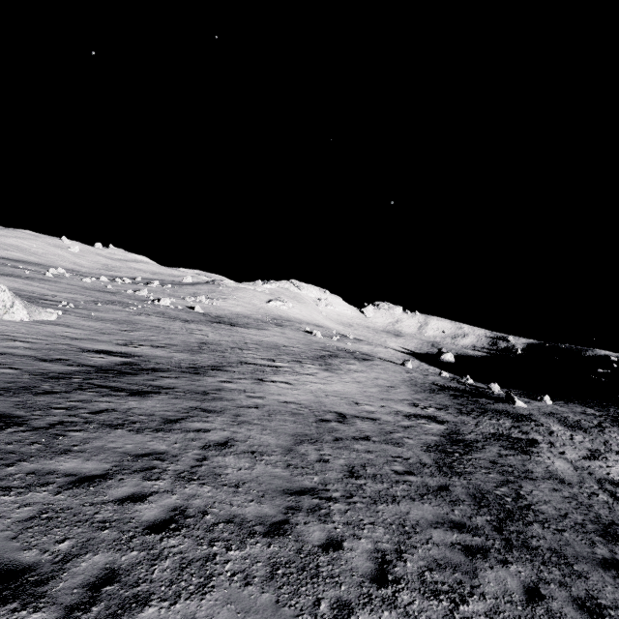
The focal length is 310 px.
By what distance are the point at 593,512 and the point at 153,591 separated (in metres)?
14.6

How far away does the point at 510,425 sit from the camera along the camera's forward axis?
2270cm

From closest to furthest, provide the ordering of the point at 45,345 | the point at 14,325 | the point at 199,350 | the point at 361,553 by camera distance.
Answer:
the point at 361,553
the point at 45,345
the point at 14,325
the point at 199,350

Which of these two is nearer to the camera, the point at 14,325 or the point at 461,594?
the point at 461,594

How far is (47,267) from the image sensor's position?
74.0 m

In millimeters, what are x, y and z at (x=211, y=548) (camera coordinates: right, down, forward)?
(-1714, 4178, 5402)

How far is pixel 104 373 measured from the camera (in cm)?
1401

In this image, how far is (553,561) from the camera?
7477 millimetres

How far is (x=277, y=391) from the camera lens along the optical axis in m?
18.1

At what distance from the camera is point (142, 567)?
4.73 meters

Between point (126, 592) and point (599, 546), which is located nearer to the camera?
point (126, 592)

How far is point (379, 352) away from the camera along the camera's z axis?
222 ft

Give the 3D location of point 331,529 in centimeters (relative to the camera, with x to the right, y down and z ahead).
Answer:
(47, 479, 673)

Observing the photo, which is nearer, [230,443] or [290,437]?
[230,443]

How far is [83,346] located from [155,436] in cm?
1221

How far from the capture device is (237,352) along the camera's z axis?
88.5 ft

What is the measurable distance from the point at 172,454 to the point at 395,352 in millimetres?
68993

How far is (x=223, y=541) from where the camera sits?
18.6ft

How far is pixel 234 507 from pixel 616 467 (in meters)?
22.4

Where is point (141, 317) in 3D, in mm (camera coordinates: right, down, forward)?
(-18621, 912, 34344)

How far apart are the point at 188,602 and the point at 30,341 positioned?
57.9ft

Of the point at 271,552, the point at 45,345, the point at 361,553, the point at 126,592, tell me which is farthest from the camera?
the point at 45,345

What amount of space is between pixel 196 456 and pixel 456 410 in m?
21.8
